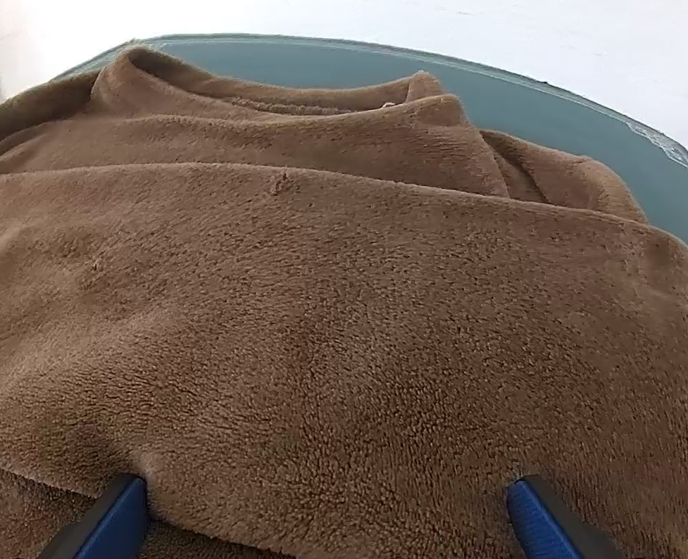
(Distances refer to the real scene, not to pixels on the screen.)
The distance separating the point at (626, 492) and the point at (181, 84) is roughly 0.36 metres.
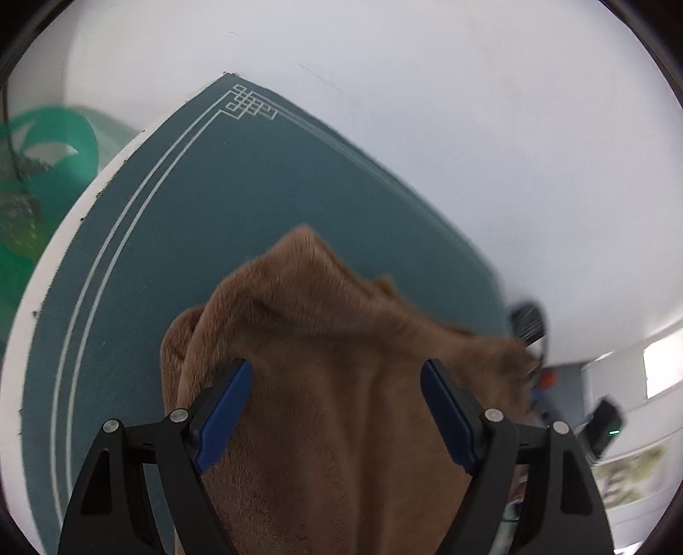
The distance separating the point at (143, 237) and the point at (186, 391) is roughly 0.10 metres.
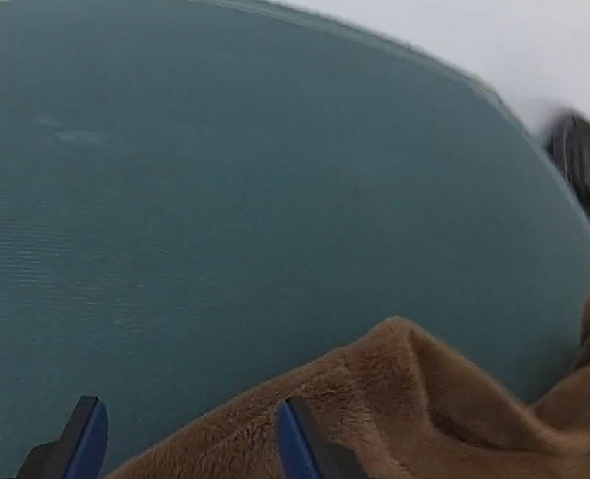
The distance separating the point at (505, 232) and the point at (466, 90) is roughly 0.31 metres.
